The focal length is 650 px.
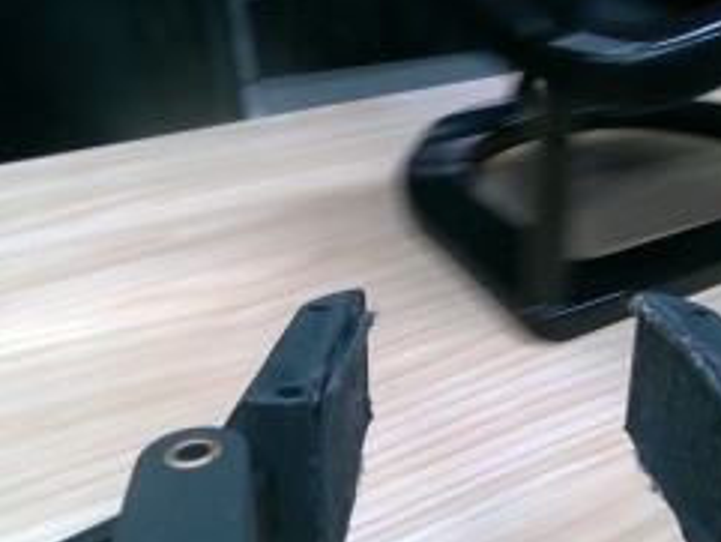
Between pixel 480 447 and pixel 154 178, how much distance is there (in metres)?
0.31

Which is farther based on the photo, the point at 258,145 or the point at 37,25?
the point at 37,25

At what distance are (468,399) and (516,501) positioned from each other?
4.6 centimetres

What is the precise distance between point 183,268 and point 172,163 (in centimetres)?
15.5

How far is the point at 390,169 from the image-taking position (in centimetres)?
41.6

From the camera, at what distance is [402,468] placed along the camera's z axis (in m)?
0.20

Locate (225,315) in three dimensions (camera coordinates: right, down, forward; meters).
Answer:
(-0.056, 0.019, 0.285)

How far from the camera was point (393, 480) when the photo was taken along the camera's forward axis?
0.636ft

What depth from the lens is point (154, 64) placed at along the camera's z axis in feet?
4.95

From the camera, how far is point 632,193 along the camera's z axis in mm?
346

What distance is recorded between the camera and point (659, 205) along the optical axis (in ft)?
1.09

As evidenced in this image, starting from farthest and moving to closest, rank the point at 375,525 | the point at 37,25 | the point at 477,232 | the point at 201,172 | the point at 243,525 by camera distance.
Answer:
1. the point at 37,25
2. the point at 201,172
3. the point at 477,232
4. the point at 375,525
5. the point at 243,525

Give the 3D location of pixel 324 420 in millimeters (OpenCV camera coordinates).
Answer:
(-4, 18, 76)

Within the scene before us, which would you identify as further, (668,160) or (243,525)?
(668,160)

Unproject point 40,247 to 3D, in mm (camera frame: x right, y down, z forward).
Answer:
(-167, -12, 365)

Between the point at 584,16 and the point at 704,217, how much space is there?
17.1 cm

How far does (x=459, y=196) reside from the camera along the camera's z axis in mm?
334

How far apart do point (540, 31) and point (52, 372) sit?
21.6cm

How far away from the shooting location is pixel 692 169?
0.37 m

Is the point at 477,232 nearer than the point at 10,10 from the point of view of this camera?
Yes

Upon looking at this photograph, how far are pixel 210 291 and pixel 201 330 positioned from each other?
0.101 feet

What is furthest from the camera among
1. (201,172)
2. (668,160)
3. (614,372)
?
(201,172)

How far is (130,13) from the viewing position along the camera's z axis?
4.787ft
